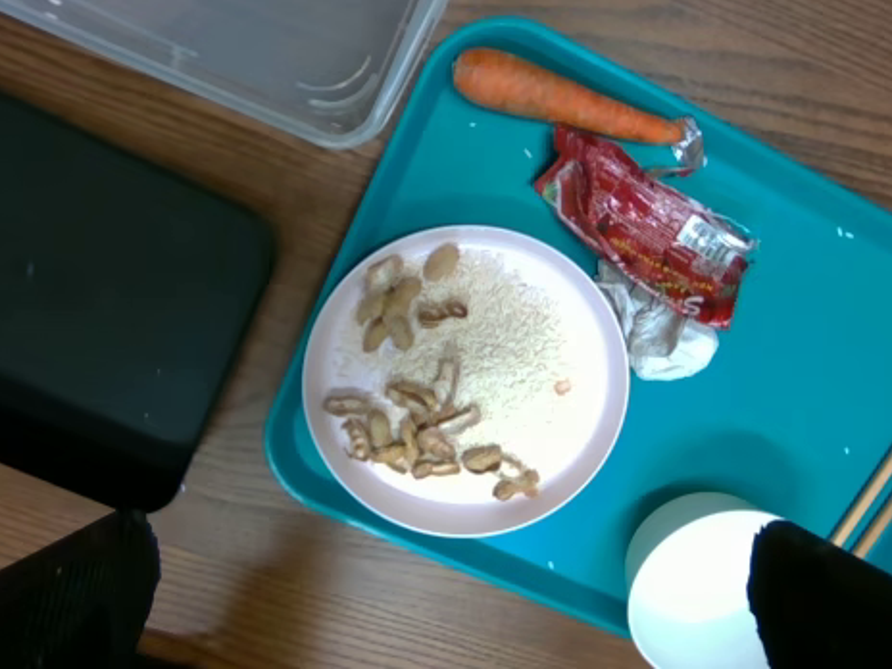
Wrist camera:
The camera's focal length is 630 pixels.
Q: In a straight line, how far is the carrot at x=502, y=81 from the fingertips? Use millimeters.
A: Estimated at 273 millimeters.
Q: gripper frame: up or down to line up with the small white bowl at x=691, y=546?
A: Move the gripper down.
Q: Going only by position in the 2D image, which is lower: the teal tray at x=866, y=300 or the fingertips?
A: In the 2D image, the fingertips appear lower than the teal tray at x=866, y=300.
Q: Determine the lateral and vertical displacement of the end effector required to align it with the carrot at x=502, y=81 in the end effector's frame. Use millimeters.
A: It's 24 millimeters right and 43 millimeters up in the gripper's frame.
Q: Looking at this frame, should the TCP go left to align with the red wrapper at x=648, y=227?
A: No
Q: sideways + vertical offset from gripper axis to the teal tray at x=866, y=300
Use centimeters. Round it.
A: Go 25 centimeters right and 8 centimeters down.
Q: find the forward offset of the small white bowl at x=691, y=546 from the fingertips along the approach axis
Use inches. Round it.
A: Roughly 9 inches.
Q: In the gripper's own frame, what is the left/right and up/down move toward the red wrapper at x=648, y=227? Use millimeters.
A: Go 107 millimeters right and 32 millimeters down.
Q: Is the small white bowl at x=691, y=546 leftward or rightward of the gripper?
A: From what I can see, right.
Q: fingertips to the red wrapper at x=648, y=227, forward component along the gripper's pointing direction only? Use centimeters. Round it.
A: 26 centimeters forward.
